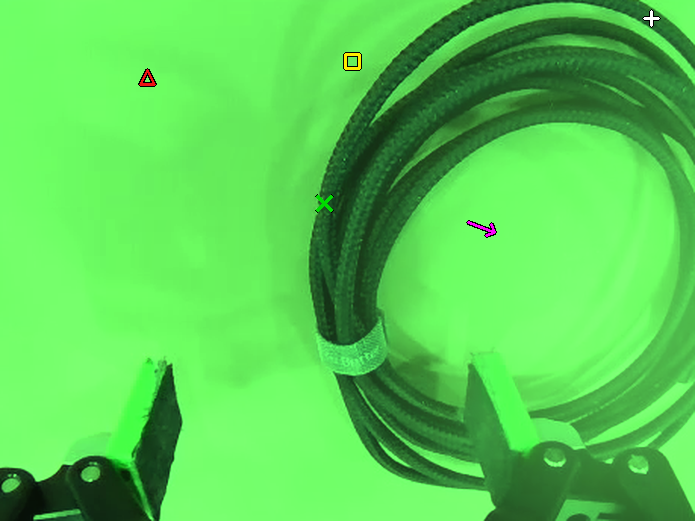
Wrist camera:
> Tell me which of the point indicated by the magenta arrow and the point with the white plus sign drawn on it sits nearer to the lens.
The point with the white plus sign drawn on it
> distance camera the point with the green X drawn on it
12.4 cm
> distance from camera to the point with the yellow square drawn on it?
12.3 cm
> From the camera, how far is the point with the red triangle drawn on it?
12.0 cm
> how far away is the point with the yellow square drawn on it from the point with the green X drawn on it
3.4 cm
